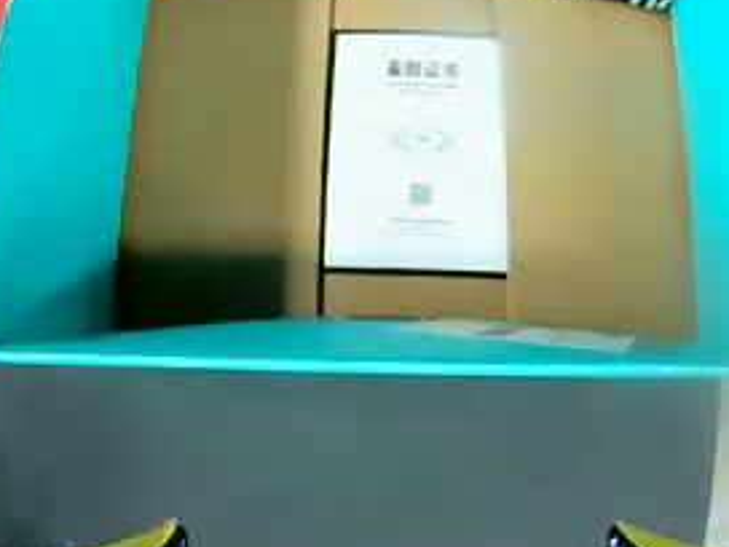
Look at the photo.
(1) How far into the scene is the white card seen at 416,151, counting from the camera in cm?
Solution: 35 cm
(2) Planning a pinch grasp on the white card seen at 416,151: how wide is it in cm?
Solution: 11 cm
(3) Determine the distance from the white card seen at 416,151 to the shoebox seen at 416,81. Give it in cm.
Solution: 5 cm
